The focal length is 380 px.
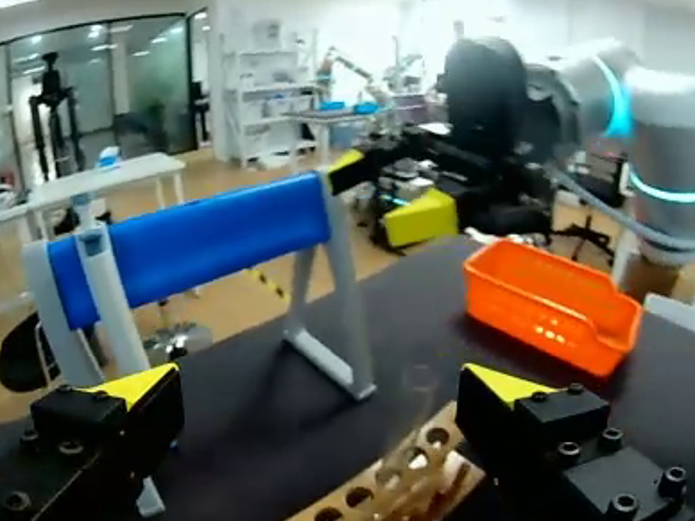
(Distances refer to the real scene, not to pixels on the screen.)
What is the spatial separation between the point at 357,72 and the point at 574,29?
11.621 ft

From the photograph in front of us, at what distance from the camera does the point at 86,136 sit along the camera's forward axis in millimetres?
4386

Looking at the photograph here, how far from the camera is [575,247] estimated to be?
2428mm

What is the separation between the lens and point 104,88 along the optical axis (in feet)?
14.100

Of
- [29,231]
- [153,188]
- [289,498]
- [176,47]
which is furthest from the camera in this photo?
[176,47]

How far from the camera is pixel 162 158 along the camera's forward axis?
1833 mm

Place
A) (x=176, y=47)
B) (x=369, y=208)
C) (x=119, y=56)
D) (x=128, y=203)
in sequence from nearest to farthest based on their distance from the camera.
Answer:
1. (x=369, y=208)
2. (x=128, y=203)
3. (x=119, y=56)
4. (x=176, y=47)

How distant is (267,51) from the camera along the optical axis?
407.8cm

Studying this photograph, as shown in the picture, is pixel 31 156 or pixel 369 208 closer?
pixel 369 208

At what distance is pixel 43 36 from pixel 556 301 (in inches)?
245.92

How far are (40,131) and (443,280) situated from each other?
3032mm

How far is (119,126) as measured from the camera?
4667 millimetres

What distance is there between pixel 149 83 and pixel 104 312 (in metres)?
5.919

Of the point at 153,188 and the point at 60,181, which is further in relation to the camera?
the point at 153,188

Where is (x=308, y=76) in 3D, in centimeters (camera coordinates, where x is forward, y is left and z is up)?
(467.6, 49.0, 247.7)

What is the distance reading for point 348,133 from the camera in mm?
5097

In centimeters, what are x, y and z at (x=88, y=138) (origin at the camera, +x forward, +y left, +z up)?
(441.5, 377.0, 173.4)

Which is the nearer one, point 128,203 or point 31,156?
point 128,203

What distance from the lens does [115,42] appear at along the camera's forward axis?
4099 mm

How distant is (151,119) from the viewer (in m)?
4.956

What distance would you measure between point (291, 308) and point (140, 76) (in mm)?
5765

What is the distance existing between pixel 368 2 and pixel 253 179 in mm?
3545

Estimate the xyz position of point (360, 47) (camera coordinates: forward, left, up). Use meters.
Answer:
(5.127, -0.254, 3.216)
